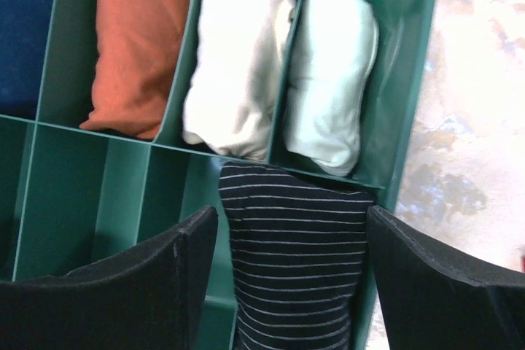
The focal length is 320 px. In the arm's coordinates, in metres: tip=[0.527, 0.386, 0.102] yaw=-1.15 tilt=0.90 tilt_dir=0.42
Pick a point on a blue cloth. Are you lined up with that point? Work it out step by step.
Blue cloth: at (15, 20)
Spot straight below the gripper: (292, 212)
Error right in the image ~ -0.146 m
Error up in the image ~ 0.100 m
Image right, in the arm's axes = (cos(yaw), sin(yaw)) = (cos(-1.15), sin(-1.15)) = (0.408, -0.913)
Image up, in the arm's axes = (-sin(yaw), cos(yaw)) = (0.913, 0.408)
Move = error right * image right + error up * image up = -0.146 * (0.408, -0.913) + 0.100 * (0.913, 0.408) = (0.032, 0.174) m
Target = tip + move = (0.527, 0.386) + (0.032, 0.174) = (0.559, 0.560) m
Length of the move = sqrt(0.032**2 + 0.174**2) = 0.177 m
Lined up (within 0.02 m)? 0.177 >= 0.02, so no
